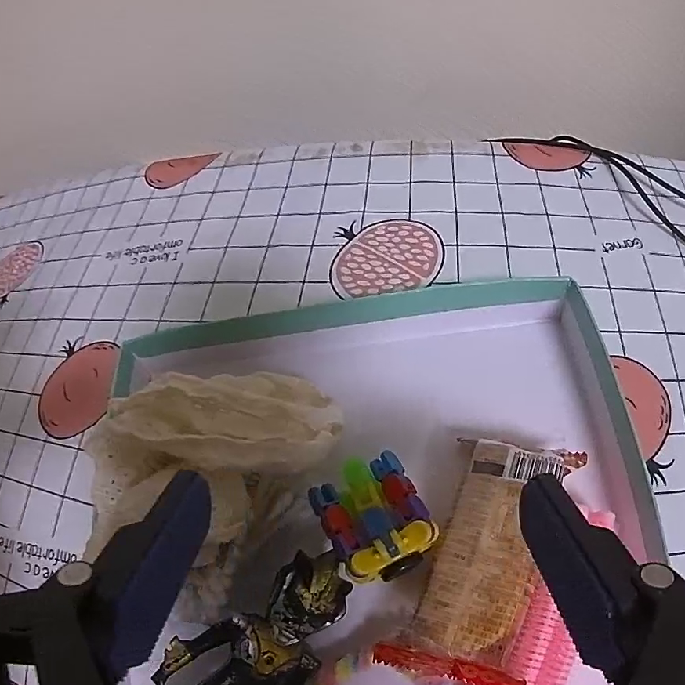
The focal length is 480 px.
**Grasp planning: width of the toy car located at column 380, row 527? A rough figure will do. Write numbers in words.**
thirty-six millimetres

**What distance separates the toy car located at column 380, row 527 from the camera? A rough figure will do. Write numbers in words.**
one hundred fifty-nine millimetres

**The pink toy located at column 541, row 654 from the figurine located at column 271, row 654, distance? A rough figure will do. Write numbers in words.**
ninety-seven millimetres

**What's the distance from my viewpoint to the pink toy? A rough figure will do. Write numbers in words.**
one hundred thirty-nine millimetres

